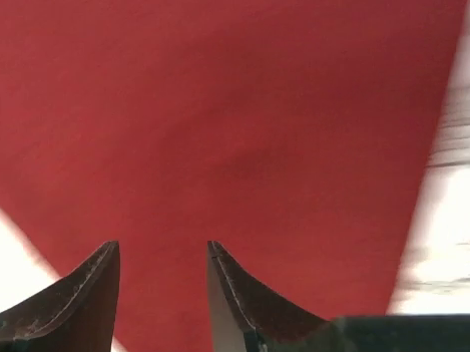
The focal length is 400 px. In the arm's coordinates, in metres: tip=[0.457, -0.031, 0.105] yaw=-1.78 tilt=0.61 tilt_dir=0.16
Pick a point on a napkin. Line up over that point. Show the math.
Napkin: at (205, 105)
Going straight down, the gripper lands at: (203, 189)
Error right in the image ≈ 0.001 m
Error up in the image ≈ 0.047 m
Image right, in the arm's axes = (cos(yaw), sin(yaw)) = (cos(-1.78), sin(-1.78)) = (-0.208, -0.978)
Image up, in the arm's axes = (-sin(yaw), cos(yaw)) = (0.978, -0.208)
Move = error right × image right + error up × image up = 0.001 × (-0.208, -0.978) + 0.047 × (0.978, -0.208) = (0.046, -0.011) m
Goal = tip + move = (0.457, -0.031) + (0.046, -0.011) = (0.503, -0.042) m
Distance to move = √(0.046² + (-0.011)²) = 0.047 m
Lined up to begin with (within 0.02 m)? 0.047 ≥ 0.02, so no
